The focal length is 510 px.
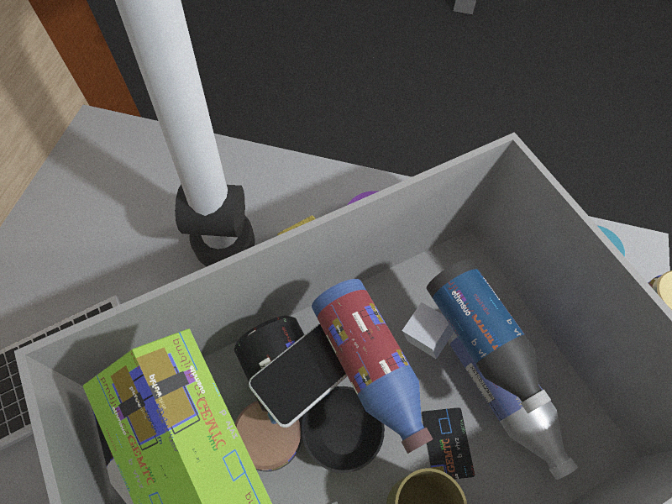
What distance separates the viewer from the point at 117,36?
202.9cm

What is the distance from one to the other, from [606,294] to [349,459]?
36.7 centimetres

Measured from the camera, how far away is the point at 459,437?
2.178 feet

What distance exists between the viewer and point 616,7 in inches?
84.32

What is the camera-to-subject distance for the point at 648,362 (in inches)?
22.33

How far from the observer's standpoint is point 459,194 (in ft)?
2.223

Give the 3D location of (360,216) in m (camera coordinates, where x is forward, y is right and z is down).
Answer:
(0.592, 0.029, -0.042)

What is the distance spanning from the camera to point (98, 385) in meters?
0.452

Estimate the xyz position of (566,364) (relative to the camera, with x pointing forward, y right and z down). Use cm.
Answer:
(71.2, 32.3, 15.7)

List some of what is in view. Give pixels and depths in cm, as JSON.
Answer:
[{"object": "block", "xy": [427, 330], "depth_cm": 64.0}, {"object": "bowl", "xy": [342, 432], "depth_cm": 66.2}, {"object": "bottle", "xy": [372, 360], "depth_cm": 52.3}, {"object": "phone", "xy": [298, 377], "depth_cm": 57.3}]

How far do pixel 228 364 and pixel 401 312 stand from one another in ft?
0.843

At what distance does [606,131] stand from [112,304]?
176.4 cm

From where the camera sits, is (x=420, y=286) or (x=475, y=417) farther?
(x=420, y=286)

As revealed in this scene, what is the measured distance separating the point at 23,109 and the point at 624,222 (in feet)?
5.451

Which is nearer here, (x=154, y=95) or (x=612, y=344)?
(x=154, y=95)

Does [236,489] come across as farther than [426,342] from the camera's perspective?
No

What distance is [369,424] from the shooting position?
661 millimetres

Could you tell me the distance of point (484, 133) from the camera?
1813 millimetres
